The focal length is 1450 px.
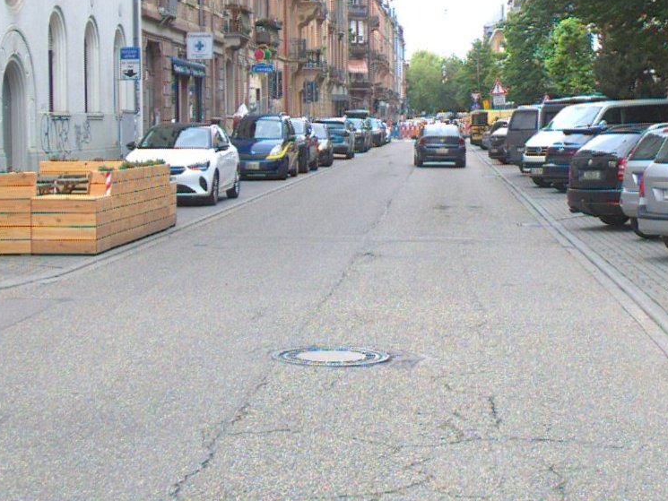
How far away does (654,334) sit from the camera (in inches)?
425

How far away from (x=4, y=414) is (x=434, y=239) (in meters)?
11.8

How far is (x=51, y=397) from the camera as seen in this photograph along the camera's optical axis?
8081mm

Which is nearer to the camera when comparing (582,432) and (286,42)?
(582,432)

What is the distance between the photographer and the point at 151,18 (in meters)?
38.6

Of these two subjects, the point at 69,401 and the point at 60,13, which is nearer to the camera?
the point at 69,401

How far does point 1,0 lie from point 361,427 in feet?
67.2

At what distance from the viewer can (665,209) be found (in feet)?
51.9

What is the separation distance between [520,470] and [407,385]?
2.02 m

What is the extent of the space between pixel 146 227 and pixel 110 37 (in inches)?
670

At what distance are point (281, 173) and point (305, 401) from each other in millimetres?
29871

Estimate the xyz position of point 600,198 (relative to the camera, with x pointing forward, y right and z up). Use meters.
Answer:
(21.11, 3.91, 0.72)

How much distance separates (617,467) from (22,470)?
8.82 feet

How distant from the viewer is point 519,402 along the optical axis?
8.15 meters

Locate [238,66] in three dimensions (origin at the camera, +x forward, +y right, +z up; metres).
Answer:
(56.79, -3.74, 6.89)

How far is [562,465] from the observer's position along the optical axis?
22.2ft

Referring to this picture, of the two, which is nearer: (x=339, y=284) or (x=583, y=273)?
(x=339, y=284)

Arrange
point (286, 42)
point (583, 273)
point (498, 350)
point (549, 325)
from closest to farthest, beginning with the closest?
point (498, 350), point (549, 325), point (583, 273), point (286, 42)

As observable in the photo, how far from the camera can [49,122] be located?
1163 inches

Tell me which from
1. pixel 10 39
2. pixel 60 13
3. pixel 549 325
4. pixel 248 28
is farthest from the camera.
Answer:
pixel 248 28

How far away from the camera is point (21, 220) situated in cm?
1649

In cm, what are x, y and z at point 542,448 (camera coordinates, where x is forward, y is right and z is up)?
(714, 102, -92)

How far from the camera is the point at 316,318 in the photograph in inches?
451
